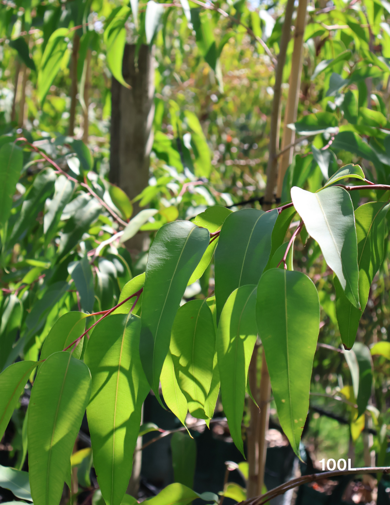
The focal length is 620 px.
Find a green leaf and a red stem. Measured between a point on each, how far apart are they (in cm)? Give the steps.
Green leaf: pixel (289, 344), depth ≈ 38.9 cm
Red stem: pixel (105, 315), depth ≈ 44.1 cm
Offset in the image plane ≈ 12.4 cm
Depth offset = 44.1 - 38.9 = 5.2 cm
Distance = √(offset in the image plane² + depth offset²) = √(12.4² + 5.2²) = 13.4 cm
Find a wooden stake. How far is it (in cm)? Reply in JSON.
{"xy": [262, 422], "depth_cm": 78.1}
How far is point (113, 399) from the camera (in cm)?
42.6
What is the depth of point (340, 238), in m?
0.40
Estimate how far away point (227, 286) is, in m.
0.42
